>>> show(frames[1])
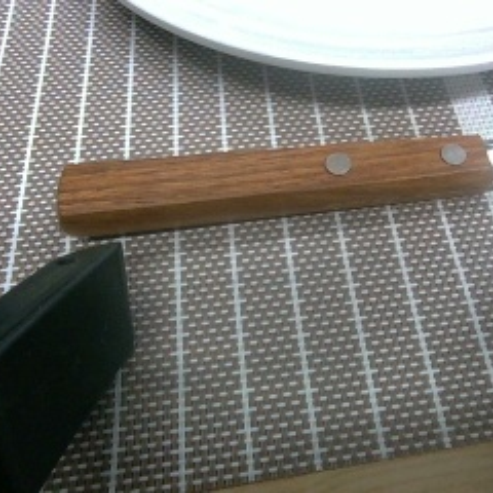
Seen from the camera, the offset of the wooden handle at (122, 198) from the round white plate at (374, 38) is 57 millimetres to the left, 46 millimetres down and 27 millimetres back.
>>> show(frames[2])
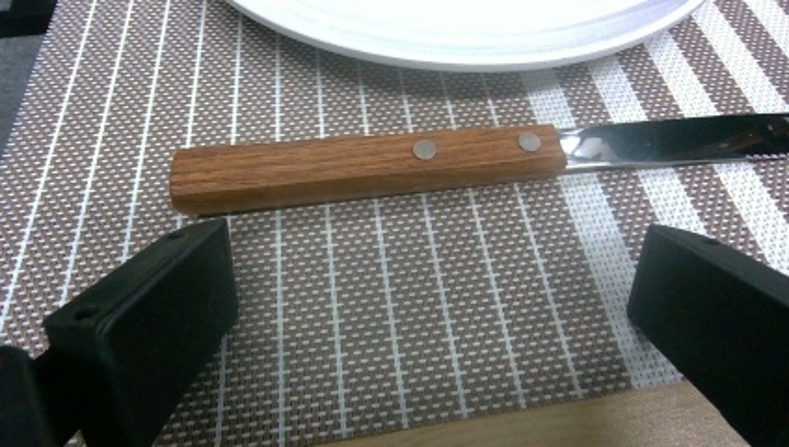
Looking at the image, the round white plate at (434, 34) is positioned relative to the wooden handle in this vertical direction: up.
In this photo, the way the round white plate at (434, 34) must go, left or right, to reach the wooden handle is left.
